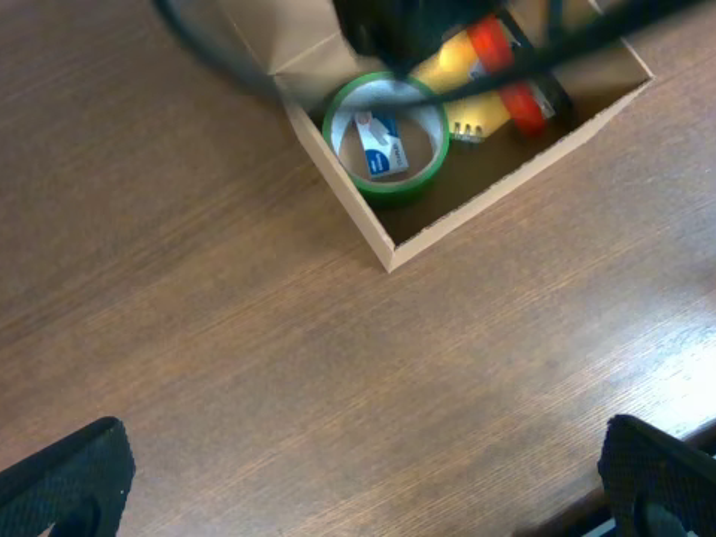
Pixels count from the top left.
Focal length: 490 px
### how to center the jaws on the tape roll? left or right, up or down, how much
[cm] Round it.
right: 0 cm; up: 4 cm

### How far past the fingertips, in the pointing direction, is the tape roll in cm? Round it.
approx. 30 cm

